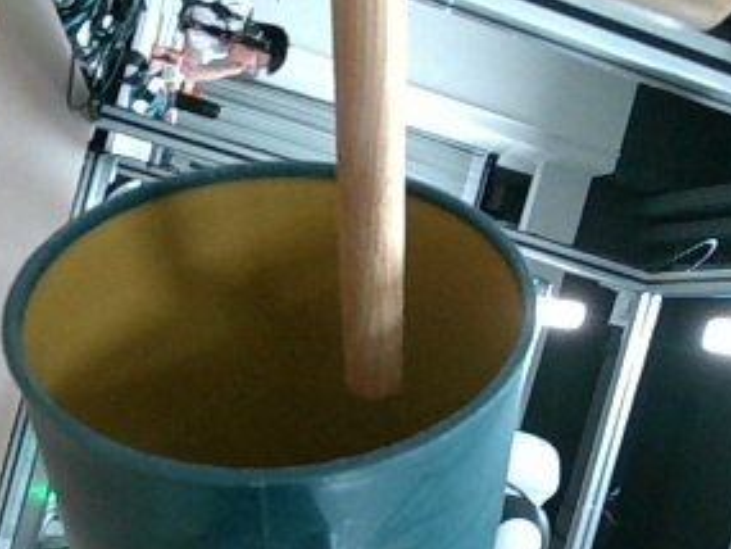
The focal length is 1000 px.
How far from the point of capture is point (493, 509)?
0.145 meters

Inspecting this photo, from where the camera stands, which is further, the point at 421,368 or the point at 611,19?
the point at 611,19

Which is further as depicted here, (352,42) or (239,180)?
(239,180)

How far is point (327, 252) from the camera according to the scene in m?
0.183

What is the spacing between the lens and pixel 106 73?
70.45 inches

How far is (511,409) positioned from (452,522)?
18mm

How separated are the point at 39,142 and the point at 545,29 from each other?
87.5 cm

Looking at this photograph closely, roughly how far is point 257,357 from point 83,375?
3.9cm

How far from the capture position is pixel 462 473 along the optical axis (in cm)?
12.8

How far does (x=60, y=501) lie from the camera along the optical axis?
0.140 m

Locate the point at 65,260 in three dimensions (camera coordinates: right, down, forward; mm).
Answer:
(-47, -2, 155)

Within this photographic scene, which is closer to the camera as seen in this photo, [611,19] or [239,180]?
[239,180]

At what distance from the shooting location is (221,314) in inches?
7.29

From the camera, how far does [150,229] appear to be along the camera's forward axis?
17.0cm

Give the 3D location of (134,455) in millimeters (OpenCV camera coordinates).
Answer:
(-28, 22, 118)

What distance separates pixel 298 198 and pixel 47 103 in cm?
133.4

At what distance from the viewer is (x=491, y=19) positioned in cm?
78.7

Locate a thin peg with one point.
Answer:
[373, 134]
